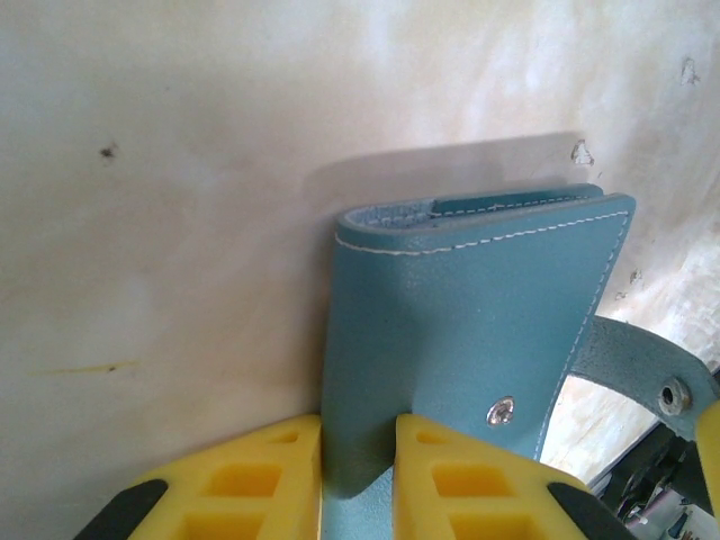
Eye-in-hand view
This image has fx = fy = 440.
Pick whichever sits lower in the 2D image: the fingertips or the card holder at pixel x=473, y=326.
the fingertips
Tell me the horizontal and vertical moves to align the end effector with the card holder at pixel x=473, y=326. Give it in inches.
0.9 inches to the right, then 1.0 inches up
